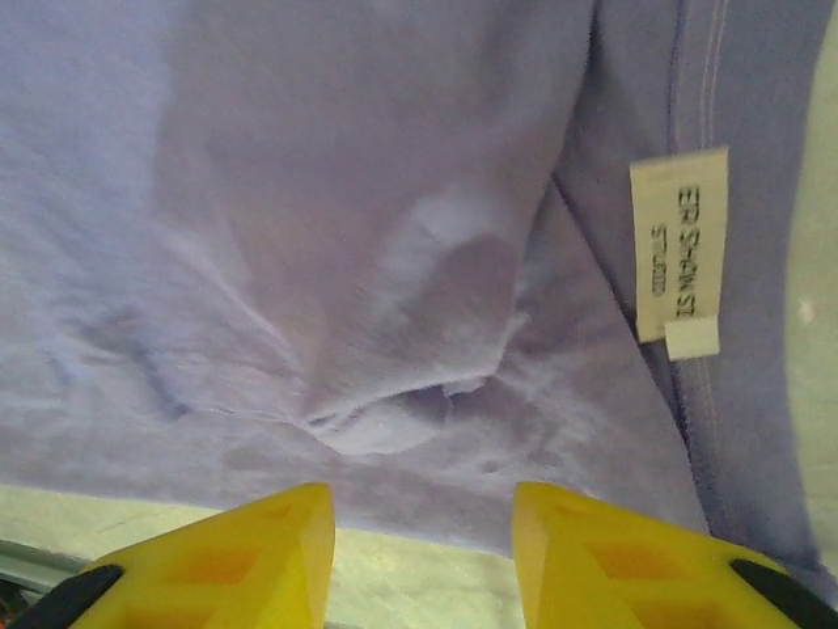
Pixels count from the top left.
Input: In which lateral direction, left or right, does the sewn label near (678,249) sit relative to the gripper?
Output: Right
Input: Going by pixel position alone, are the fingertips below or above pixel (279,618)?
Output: Above
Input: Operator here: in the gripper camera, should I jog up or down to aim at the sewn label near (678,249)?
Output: Up
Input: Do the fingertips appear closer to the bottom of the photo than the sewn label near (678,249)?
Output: Yes
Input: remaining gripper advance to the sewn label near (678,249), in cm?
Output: 3.4 centimetres
